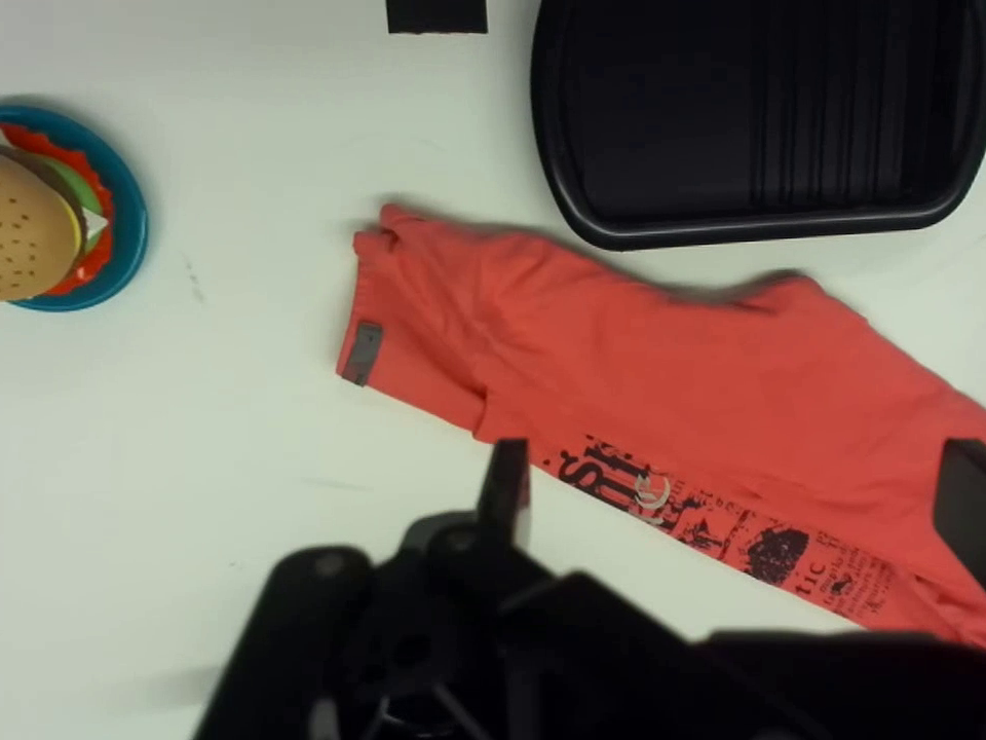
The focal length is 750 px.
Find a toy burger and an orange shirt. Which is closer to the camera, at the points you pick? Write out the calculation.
Toy burger: at (33, 207), depth ~ 32.2 cm
Orange shirt: at (736, 417), depth ~ 44.1 cm
Comparison: 32.2 < 44.1
Closer: toy burger
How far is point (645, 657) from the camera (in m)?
0.084
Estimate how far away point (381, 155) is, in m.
0.397
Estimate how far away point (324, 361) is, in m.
0.423
